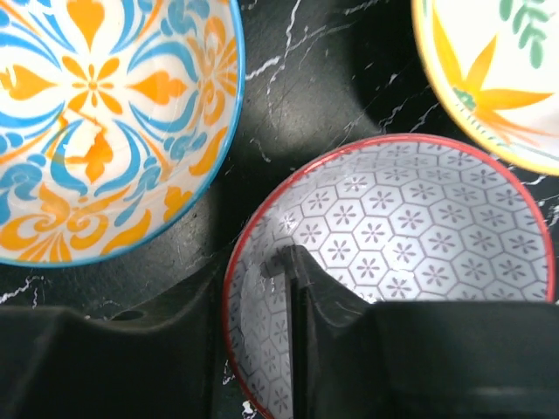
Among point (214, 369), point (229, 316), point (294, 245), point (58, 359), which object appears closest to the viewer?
point (58, 359)

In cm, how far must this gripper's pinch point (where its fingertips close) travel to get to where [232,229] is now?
2.2

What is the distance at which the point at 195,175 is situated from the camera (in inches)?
4.15

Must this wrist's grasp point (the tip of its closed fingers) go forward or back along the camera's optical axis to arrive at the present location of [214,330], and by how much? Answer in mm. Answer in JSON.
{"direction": "back", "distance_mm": 62}

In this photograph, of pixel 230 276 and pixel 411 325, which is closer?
pixel 411 325

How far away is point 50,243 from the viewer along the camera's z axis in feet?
0.357

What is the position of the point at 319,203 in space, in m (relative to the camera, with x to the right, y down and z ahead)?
(0.016, -0.004, 0.144)

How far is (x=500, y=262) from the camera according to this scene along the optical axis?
5.56 inches

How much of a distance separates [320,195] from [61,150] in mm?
108

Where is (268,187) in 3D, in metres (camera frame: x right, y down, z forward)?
(-0.005, -0.012, 0.161)

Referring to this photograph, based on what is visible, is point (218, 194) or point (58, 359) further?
point (218, 194)

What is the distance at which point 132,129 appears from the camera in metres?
0.140

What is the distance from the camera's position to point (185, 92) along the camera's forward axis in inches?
5.29

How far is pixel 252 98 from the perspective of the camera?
0.500 feet

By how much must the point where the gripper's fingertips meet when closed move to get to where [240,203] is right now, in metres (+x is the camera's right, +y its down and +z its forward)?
(-0.010, -0.021, 0.012)

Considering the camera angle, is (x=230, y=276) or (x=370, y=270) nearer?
(x=230, y=276)

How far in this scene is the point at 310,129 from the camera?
0.157 meters

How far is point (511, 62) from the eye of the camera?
14.8 centimetres

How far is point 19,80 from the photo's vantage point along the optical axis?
133 millimetres

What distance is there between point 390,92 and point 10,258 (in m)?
0.159

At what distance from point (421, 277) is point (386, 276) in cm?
1.6

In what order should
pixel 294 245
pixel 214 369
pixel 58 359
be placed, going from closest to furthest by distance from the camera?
pixel 58 359 → pixel 214 369 → pixel 294 245

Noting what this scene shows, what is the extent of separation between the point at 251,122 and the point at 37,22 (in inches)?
3.51

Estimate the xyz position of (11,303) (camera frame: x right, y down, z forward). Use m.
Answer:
(-0.128, 0.043, 0.162)

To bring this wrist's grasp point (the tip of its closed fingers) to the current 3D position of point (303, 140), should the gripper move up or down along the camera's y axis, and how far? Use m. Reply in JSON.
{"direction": "up", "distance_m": 0.050}

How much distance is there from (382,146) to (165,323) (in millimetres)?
85

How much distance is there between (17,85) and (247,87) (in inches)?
3.57
